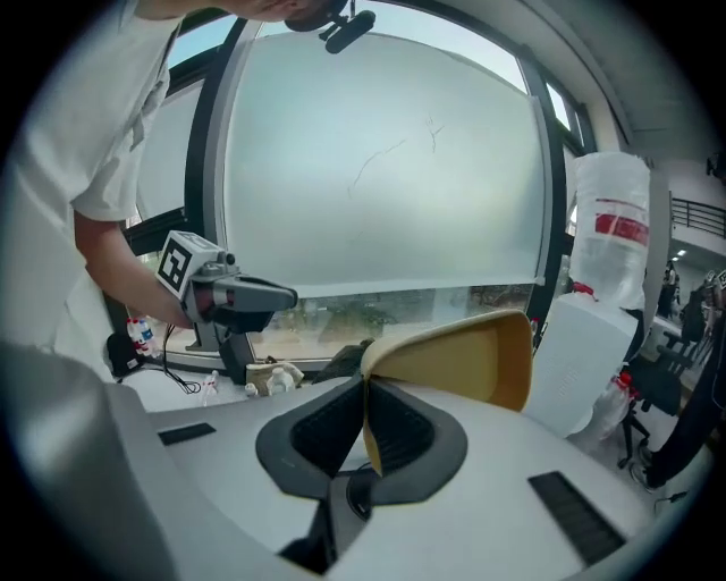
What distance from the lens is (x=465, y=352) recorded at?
0.459 feet

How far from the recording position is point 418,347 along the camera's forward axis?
0.430ft

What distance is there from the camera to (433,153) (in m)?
0.557

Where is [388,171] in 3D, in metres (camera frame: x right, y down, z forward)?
(0.092, -0.439, 0.562)

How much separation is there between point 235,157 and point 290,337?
820mm

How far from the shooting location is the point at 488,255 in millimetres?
734

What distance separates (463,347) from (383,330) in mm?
717

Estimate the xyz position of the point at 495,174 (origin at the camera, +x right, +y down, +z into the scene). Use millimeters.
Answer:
(633, -556, 610)

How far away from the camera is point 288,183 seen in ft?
1.726

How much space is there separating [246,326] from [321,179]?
0.546 m

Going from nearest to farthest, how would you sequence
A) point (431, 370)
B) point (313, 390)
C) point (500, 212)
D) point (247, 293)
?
point (313, 390), point (431, 370), point (247, 293), point (500, 212)

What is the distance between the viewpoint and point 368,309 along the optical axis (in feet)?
2.614

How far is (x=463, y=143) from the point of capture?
1.810ft

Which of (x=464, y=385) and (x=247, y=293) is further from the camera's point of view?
(x=247, y=293)

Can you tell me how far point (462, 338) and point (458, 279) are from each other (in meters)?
0.710

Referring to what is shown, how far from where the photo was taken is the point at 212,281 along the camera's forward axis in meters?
0.172

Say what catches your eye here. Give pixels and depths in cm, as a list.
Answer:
- container (467, 356): 14.0 cm
